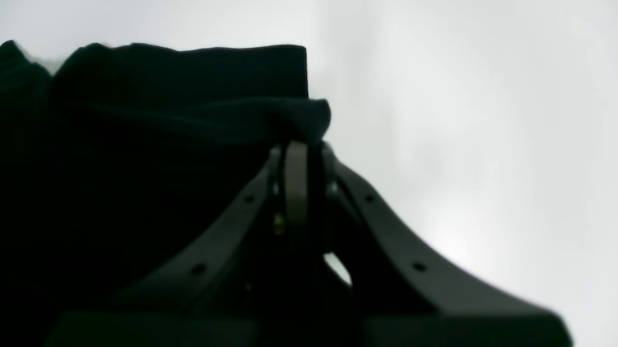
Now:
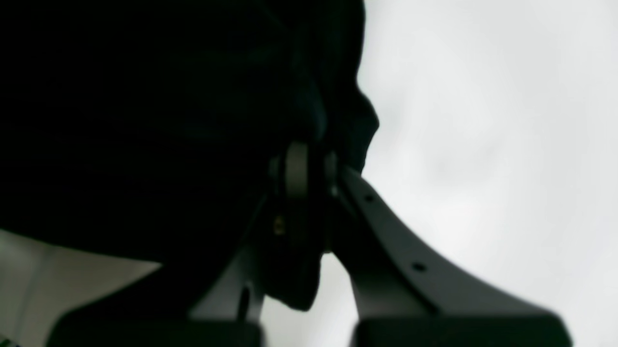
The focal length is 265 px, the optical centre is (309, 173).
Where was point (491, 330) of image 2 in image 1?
on the gripper
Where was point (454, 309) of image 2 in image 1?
on the gripper
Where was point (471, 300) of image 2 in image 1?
on the gripper
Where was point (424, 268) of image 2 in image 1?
on the gripper
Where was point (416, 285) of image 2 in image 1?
on the gripper
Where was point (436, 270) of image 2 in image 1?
on the gripper
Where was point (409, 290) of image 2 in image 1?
on the gripper
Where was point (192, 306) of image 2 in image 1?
on the gripper
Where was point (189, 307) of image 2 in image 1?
on the gripper
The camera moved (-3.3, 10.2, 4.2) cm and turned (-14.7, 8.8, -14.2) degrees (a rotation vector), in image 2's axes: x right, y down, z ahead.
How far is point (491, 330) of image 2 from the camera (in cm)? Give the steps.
Same point in image 1: it moves with the camera, so can't triangulate
Depth: about 3.6 cm
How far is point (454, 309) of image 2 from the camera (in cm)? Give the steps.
Same point in image 1: it moves with the camera, so can't triangulate
Depth: about 4.6 cm
